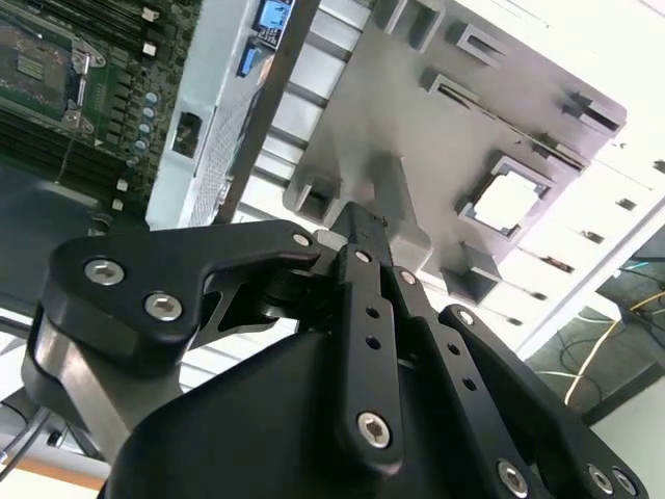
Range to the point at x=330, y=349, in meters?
Estimated at 0.086 meters.
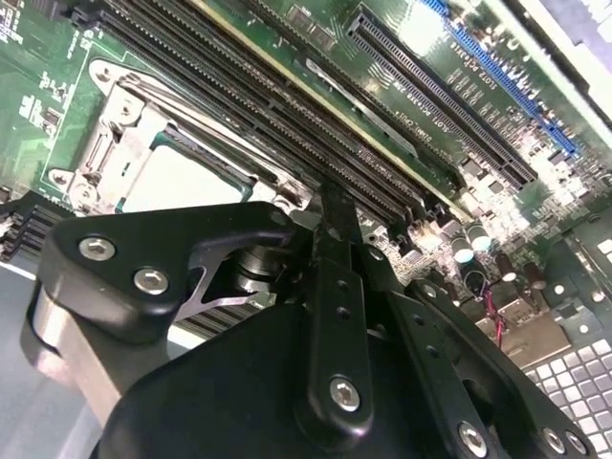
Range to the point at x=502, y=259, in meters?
Estimated at 0.177 meters.
